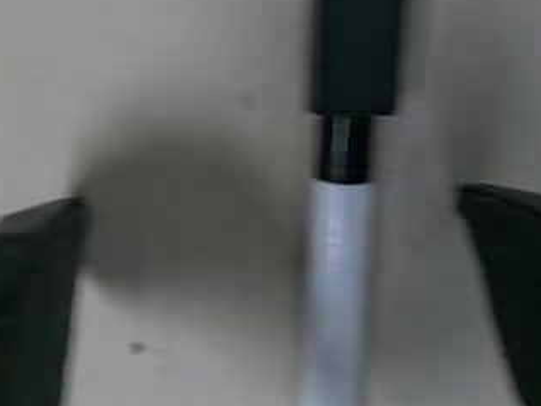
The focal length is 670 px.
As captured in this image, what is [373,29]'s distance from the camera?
0.313 ft

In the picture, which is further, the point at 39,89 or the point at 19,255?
the point at 39,89

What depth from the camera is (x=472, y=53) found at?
0.336 feet

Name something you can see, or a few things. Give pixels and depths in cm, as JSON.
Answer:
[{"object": "thinner marker", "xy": [339, 242], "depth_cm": 10.7}]

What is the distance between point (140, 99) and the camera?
103 millimetres

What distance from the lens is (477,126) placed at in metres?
0.106

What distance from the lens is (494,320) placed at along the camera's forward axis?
0.097 m

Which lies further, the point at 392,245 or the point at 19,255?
the point at 392,245

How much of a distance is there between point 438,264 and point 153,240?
0.046 meters

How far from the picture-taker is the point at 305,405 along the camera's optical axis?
0.379ft

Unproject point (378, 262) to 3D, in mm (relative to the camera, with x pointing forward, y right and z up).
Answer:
(111, 17, -9)

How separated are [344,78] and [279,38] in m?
0.012

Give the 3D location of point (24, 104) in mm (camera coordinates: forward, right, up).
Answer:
(103, -39, 16)

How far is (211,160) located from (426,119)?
0.034m

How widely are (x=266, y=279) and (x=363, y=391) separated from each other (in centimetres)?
2.4

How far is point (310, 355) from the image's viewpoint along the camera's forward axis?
0.113 m

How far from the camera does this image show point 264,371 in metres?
0.115
